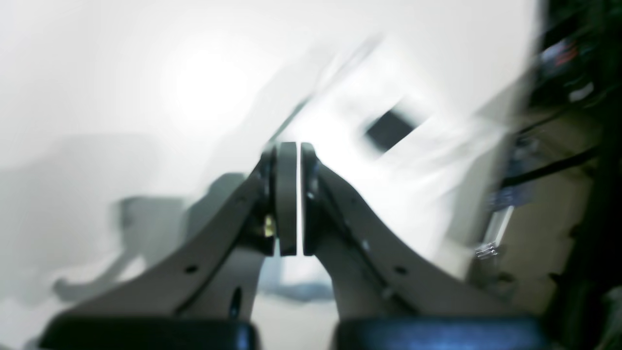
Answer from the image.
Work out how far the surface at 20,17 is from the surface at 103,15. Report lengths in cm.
3.5 cm.

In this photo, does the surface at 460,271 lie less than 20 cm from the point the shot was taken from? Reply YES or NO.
NO.

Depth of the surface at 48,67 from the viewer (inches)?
5.3 in.

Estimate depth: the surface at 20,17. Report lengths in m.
0.128 m.

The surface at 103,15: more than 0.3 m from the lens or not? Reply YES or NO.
NO.

